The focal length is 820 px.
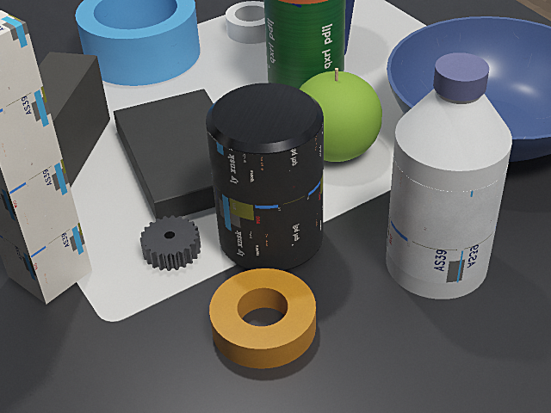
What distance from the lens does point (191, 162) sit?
2.031ft

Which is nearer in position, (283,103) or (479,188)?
(479,188)

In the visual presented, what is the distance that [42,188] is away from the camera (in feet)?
1.637

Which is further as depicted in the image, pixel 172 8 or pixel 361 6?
pixel 361 6

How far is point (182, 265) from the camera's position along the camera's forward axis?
0.565 m

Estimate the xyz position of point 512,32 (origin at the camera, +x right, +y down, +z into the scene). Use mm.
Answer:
(204, -150, 700)

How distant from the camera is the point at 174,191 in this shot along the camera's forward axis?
23.39 inches

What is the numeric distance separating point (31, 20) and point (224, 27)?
0.200m

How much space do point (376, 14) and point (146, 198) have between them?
341mm

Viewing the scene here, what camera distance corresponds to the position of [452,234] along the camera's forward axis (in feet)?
1.630

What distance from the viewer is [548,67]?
27.09 inches

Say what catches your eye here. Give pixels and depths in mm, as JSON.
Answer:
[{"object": "can", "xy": [268, 175], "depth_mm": 497}, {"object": "gear", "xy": [170, 243], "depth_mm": 563}, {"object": "box", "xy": [9, 144], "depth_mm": 466}]

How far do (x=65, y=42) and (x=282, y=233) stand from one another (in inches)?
15.22

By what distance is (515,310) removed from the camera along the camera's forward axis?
0.526 metres

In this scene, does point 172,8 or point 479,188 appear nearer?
point 479,188

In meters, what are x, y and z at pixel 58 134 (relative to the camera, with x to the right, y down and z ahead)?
(-0.159, -0.053, 0.602)

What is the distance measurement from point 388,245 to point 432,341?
2.82 inches

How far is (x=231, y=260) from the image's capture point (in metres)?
0.564
